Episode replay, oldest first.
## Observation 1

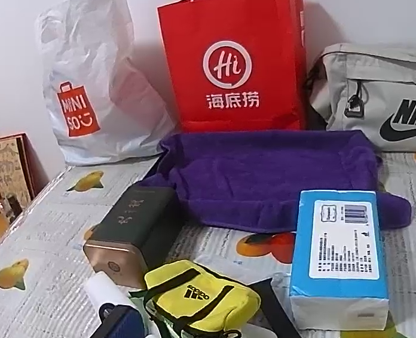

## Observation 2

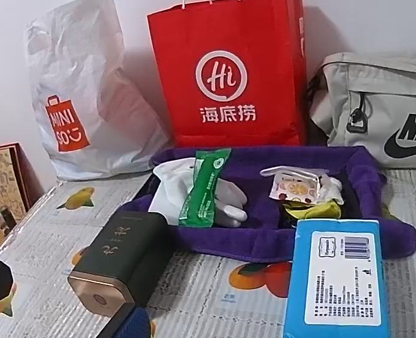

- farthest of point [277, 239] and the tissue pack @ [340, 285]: point [277, 239]
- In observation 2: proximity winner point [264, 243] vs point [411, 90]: point [264, 243]
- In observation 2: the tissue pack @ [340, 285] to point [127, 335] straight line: 252 mm
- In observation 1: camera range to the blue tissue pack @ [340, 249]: 329 mm
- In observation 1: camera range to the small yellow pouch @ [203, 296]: 320 mm
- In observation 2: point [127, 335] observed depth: 96 mm
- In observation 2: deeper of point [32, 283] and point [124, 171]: point [124, 171]
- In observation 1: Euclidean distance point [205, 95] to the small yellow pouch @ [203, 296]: 413 mm
